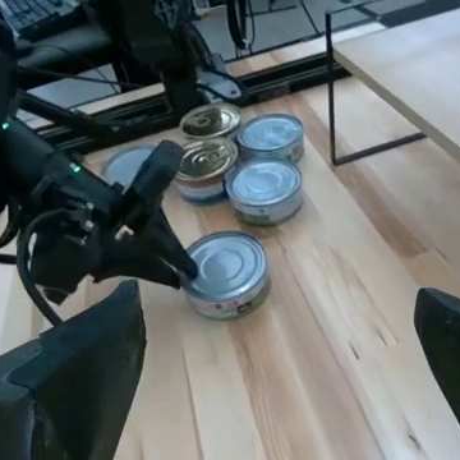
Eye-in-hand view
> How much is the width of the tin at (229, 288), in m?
0.066 m
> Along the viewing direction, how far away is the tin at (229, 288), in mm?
376 mm
